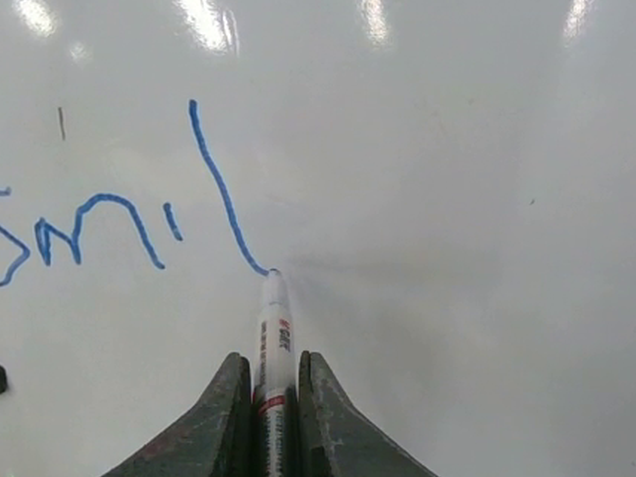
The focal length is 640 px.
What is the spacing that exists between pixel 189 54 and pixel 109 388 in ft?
0.477

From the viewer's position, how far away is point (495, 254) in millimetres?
202

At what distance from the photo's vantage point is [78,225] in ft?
0.773

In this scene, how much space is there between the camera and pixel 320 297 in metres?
0.224

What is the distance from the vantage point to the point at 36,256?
246 mm

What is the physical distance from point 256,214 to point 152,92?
0.052 meters

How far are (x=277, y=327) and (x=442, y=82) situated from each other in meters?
0.085

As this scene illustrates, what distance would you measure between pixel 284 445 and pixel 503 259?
11.6cm

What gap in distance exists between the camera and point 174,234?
0.227 m

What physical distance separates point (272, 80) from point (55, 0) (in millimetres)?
75

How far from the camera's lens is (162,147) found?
8.48 inches

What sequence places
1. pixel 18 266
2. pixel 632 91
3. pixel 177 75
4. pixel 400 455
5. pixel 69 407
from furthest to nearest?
pixel 69 407 → pixel 18 266 → pixel 177 75 → pixel 632 91 → pixel 400 455

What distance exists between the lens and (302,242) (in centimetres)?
21.7

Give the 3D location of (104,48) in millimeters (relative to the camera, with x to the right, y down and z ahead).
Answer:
(-69, -61, 207)

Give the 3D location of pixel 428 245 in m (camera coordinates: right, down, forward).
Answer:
(0.035, 0.003, 0.207)

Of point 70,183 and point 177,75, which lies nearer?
point 177,75

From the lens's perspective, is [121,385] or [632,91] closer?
[632,91]

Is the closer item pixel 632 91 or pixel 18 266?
pixel 632 91

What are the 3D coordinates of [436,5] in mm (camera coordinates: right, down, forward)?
(32, -63, 180)

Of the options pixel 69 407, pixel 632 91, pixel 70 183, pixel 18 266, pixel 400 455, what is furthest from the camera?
pixel 69 407

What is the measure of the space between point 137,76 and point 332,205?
0.247 feet

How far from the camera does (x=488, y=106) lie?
0.186m

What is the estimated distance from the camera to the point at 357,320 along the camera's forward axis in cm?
22.4
